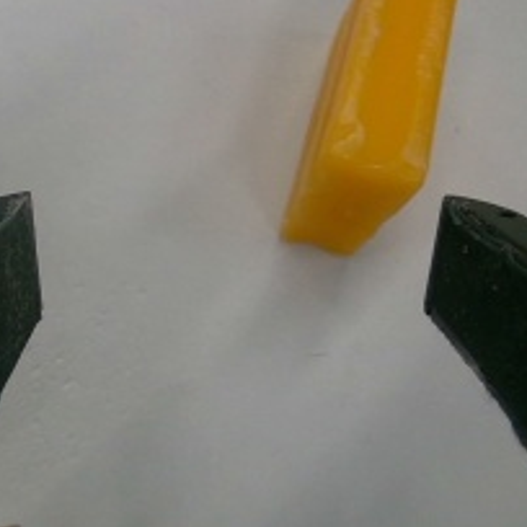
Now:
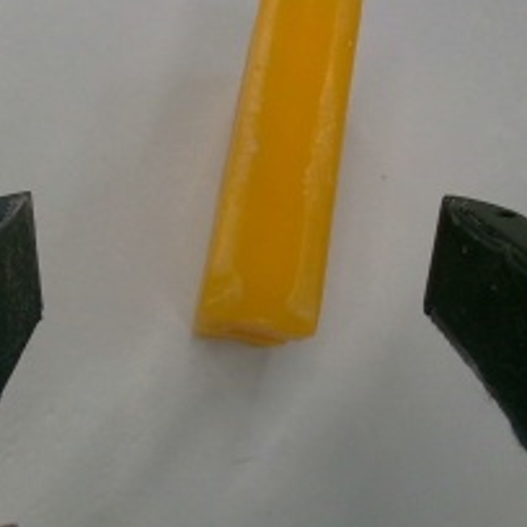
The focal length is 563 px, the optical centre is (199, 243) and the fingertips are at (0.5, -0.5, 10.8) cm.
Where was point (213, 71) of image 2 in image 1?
[308, 27]
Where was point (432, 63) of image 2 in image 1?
[503, 45]
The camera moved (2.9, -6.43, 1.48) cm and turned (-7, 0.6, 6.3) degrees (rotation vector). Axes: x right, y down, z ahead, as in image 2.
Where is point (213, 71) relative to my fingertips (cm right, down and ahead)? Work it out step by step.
In image 1: (308, 27)
Lens distortion: small
Corrected for the turn = (308, 27) rotated by (7, -0.6, -6.3) degrees = (278, -67)
Shift in y = -67 − 71 = -138 px
Pixels from centre = -67 − 243 = -310 px
Depth = (focal length × move down − pixels from centre × move ahead) ÷ shift = (563 × (-6.43) − (-310) × 1.48) ÷ (-138) = (-3620.09 − (-458.8)) ÷ (-138) = -3161.29 ÷ (-138) = 22.9 cm
Right of the camera = (x − centre x) × depth ÷ focal length = (213 − 199) × 22.9 ÷ 563 = 0.6 cm
Down from the camera = (y − centre y) × depth ÷ focal length = (71 − 243) × 22.9 ÷ 563 = -7.0 cm
From the fingertips = (right, down, depth) − fingertips = (0.6, -7.0, 22.9) − (0.5, -0.5, 10.8) = (0.1, -6.5, 12.1) cm
Between the fingers? no
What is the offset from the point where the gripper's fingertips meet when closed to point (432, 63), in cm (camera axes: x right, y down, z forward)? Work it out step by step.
In image 1: (503, 45)
Lens distortion: small
Corrected for the turn = (503, 45) rotated by (7, -0.6, -6.3) degrees = (484, -69)
Shift in y = -69 − 63 = -132 px
Pixels from centre = -69 − 243 = -312 px
Depth = (focal length × move down − pixels from centre × move ahead) ÷ shift = (563 × (-6.43) − (-312) × 1.48) ÷ (-132) = (-3620.09 − (-461.76)) ÷ (-132) = -3158.33 ÷ (-132) = 23.9 cm
Right of the camera = (x − centre x) × depth ÷ focal length = (432 − 199) × 23.9 ÷ 563 = 9.9 cm
Down from the camera = (y − centre y) × depth ÷ focal length = (63 − 243) × 23.9 ÷ 563 = -7.6 cm
From the fingertips = (right, down, depth) − fingertips = (9.9, -7.6, 23.9) − (0.5, -0.5, 10.8) = (9.4, -7.1, 13.1) cm
Between the fingers? no
